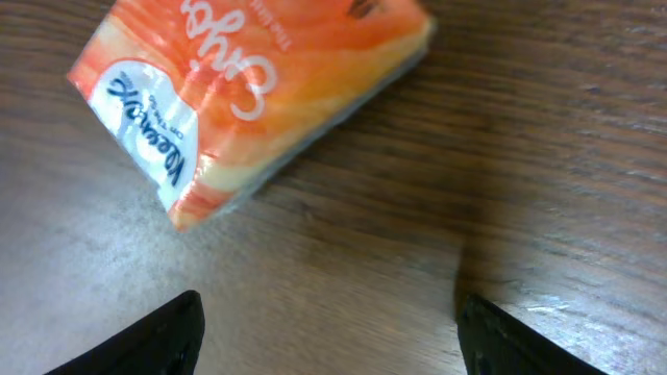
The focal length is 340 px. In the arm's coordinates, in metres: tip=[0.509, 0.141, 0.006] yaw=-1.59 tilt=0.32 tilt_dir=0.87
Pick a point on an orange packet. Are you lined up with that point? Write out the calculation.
Orange packet: at (216, 81)
Spot straight below the gripper: (340, 287)
Offset right in the image ≈ -0.019 m
Offset up in the image ≈ 0.060 m
Image right, in the arm's axes = (cos(yaw), sin(yaw)) = (cos(-1.59), sin(-1.59)) = (-0.019, -1.000)
Image up, in the arm's axes = (-sin(yaw), cos(yaw)) = (1.000, -0.019)
Move = offset right * image right + offset up * image up = -0.019 * (-0.019, -1.000) + 0.060 * (1.000, -0.019) = (0.060, 0.018) m
New position = tip + move = (0.509, 0.141) + (0.060, 0.018) = (0.569, 0.159) m
Distance to move = sqrt(0.060^2 + 0.018^2) = 0.063 m
Lined up (within 0.02 m)? 0.063 >= 0.02, so no
